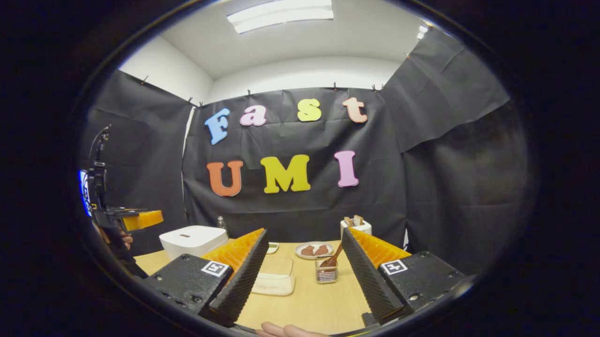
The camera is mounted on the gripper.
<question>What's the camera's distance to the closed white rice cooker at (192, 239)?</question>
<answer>15.1 in.</answer>
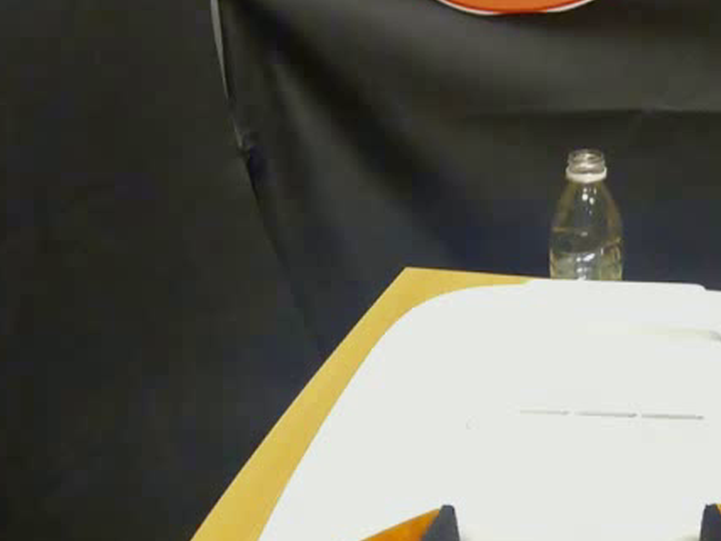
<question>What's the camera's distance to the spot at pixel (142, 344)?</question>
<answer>27.4 in.</answer>
